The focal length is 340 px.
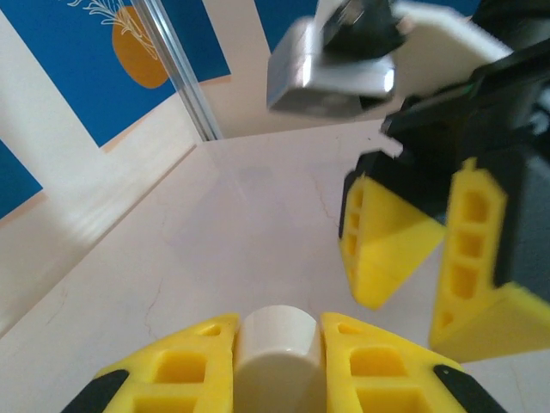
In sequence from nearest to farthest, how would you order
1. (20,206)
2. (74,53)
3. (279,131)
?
(20,206)
(74,53)
(279,131)

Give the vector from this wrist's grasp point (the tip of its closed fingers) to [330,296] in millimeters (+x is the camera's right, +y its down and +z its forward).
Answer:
(55, 59, 256)

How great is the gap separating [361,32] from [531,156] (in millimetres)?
61

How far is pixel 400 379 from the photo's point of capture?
0.199 feet

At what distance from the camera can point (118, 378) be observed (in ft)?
0.201

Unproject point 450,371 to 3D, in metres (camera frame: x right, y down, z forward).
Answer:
(0.032, 0.030, 0.062)

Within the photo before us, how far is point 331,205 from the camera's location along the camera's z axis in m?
0.469

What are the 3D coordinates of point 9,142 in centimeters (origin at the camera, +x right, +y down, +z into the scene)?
(-40.5, -9.7, 50.9)

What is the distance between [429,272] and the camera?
0.331 m

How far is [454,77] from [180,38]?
75.1 centimetres

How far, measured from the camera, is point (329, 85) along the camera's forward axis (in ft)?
0.371

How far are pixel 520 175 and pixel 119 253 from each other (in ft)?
1.889

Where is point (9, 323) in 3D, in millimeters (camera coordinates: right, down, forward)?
(-398, 177, 502)

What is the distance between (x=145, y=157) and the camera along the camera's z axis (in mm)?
722

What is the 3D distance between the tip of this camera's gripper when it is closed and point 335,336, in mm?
21

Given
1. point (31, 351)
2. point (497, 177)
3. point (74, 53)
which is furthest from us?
point (74, 53)

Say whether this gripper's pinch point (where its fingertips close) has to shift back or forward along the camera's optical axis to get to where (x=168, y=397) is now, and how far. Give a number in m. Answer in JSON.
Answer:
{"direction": "back", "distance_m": 0.036}

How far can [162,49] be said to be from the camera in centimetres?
75.2

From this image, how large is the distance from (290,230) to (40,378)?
348 millimetres

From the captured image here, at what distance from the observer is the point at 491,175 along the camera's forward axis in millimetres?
99

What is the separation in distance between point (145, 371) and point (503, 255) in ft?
0.308

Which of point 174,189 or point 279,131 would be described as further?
point 279,131

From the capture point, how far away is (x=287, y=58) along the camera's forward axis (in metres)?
0.121

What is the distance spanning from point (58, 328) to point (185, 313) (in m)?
0.201

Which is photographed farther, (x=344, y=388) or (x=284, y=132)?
(x=284, y=132)

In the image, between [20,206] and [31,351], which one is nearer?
[31,351]

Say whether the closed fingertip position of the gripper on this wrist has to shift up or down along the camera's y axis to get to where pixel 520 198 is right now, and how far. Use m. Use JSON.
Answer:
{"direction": "up", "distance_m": 0.037}
